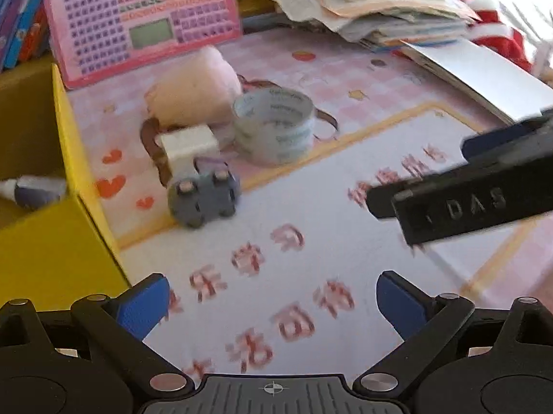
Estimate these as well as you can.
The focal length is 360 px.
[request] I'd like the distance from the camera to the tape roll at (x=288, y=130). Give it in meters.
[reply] 0.328 meters
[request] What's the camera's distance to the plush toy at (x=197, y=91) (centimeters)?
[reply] 35.6 centimeters
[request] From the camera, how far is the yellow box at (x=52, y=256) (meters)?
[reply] 0.169 meters
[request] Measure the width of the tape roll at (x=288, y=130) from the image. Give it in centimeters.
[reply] 7.7 centimeters
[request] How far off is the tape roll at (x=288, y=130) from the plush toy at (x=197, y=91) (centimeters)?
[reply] 10.8 centimeters
